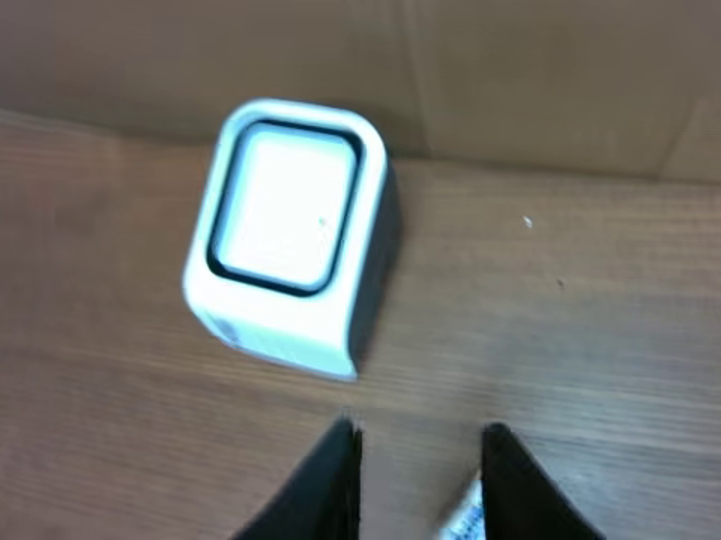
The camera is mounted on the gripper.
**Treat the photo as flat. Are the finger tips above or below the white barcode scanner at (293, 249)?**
below

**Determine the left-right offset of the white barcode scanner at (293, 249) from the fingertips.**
left by 0.07 m

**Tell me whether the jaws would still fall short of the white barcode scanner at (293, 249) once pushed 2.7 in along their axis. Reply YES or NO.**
YES

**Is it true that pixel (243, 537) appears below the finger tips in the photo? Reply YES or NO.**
YES

